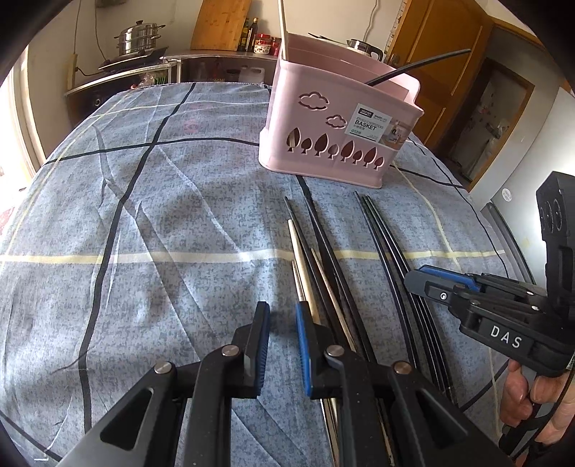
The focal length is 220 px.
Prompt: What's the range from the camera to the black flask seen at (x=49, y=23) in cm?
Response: The camera can't see the black flask from here.

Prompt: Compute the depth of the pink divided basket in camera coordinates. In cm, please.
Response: About 16.8 centimetres from the camera.

